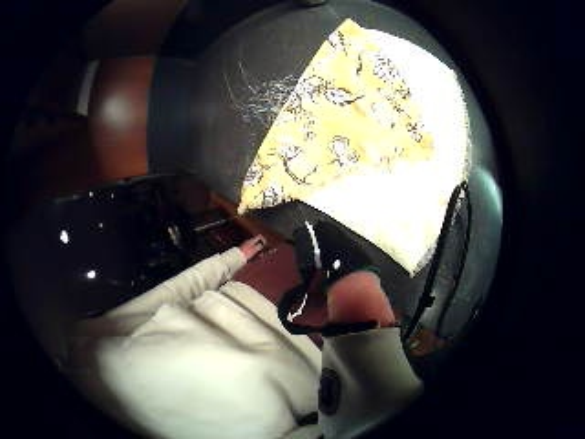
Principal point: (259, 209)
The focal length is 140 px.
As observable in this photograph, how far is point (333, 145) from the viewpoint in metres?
0.19

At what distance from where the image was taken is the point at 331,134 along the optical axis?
0.19m

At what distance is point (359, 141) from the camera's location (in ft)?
0.53
